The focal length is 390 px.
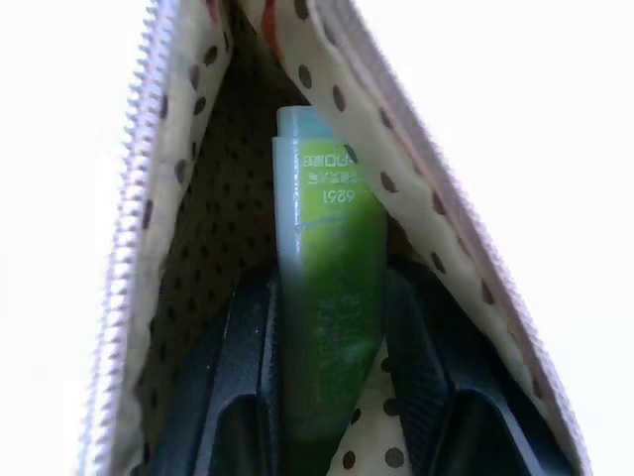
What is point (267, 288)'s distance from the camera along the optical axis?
0.238 ft

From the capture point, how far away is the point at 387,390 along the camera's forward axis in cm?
8.1

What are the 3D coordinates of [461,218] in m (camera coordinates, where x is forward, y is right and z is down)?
(0.056, 0.021, -0.003)

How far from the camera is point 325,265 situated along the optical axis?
0.259ft

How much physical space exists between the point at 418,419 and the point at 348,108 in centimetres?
5.6

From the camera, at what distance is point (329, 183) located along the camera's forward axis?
0.08 meters

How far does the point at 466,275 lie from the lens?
0.199 feet

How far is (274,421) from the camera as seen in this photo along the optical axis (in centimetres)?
6.4

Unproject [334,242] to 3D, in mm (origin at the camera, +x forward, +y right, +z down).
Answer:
(79, 5, 1)

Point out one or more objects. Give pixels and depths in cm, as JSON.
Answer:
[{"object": "light green marker", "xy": [326, 298], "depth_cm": 8.0}]

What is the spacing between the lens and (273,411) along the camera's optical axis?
64 millimetres

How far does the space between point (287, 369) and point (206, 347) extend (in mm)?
26

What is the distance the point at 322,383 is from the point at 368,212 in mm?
37

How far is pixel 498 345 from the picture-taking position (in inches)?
2.36

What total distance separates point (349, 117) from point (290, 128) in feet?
0.04
